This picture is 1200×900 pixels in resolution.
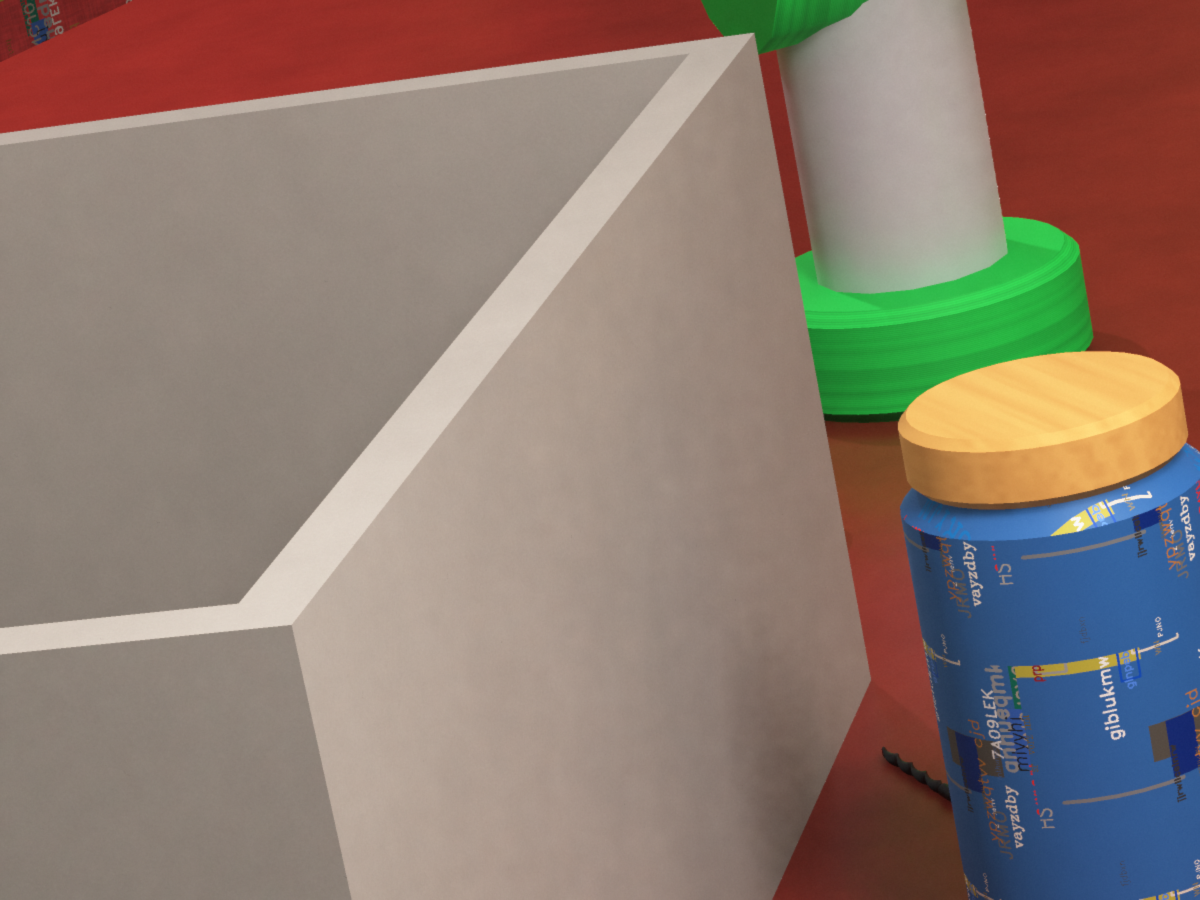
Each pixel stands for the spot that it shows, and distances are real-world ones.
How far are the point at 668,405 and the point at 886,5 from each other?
14.86 inches

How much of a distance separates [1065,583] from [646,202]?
0.14 meters

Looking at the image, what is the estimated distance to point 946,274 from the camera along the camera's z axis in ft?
4.58

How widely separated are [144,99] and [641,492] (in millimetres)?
1089

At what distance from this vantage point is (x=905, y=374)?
1.38 meters

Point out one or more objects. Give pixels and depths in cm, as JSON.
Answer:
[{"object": "jar", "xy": [1062, 622], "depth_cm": 94.1}]

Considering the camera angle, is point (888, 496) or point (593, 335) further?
point (888, 496)

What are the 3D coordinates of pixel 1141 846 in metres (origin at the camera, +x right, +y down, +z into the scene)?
(0.111, 0.081, 0.955)

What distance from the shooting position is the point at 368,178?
1156 mm

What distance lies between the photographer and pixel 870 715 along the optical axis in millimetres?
1161

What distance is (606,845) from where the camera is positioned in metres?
0.94

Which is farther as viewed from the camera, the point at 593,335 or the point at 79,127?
the point at 79,127

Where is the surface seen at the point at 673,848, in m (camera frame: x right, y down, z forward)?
(0.015, 0.084, 0.984)

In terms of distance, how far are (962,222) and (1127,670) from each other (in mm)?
463

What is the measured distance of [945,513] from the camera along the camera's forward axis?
950 millimetres

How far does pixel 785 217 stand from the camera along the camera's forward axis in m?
1.15

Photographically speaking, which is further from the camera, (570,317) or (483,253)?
(483,253)

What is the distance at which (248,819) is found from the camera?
0.78 metres
